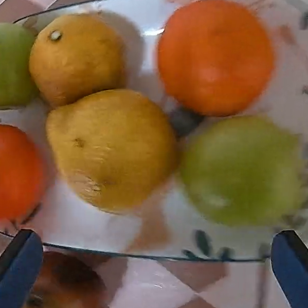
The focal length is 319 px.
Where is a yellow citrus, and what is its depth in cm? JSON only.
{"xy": [112, 150], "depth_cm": 13.7}
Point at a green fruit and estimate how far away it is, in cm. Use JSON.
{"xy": [241, 170], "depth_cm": 13.4}
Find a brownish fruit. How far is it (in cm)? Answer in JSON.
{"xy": [63, 304], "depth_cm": 15.0}
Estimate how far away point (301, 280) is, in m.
0.086
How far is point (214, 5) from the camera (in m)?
0.145
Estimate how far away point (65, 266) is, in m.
0.170
